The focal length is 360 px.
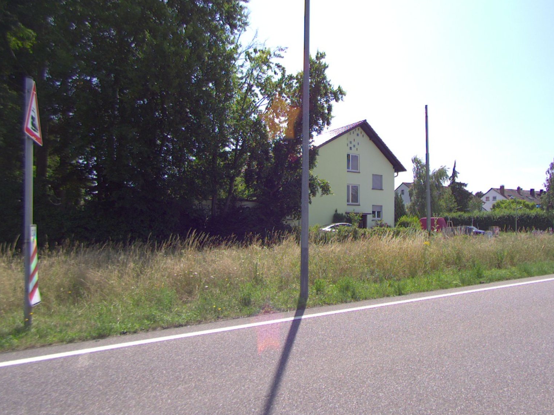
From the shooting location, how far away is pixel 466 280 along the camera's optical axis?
8371mm

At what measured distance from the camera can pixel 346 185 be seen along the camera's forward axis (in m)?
32.8

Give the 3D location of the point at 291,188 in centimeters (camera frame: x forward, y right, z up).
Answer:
(1911, 80, 97)

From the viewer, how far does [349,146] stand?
31.3m

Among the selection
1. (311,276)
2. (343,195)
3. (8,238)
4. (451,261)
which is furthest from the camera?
(343,195)

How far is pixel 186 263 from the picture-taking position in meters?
6.93

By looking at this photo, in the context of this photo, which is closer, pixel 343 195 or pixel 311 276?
pixel 311 276

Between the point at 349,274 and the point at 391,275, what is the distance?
119cm

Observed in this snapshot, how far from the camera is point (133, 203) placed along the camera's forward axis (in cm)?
1557

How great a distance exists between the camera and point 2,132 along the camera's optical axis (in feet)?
46.4

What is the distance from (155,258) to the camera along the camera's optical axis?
8.36 metres

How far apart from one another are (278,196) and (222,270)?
13.7m

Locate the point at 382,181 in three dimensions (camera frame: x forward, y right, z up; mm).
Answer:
(33346, 9829, 2359)

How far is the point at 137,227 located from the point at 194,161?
15.6ft

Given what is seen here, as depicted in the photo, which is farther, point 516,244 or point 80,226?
point 80,226

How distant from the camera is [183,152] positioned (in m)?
13.5

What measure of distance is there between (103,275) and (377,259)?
6354 mm

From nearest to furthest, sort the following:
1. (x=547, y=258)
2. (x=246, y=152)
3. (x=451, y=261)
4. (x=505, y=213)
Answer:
1. (x=451, y=261)
2. (x=547, y=258)
3. (x=246, y=152)
4. (x=505, y=213)

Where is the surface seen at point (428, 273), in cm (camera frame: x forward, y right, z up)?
(818, 351, -146)

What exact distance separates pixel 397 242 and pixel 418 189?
171 ft

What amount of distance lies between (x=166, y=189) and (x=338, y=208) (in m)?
16.3

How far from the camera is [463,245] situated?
11087mm

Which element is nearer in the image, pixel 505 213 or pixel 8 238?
pixel 8 238
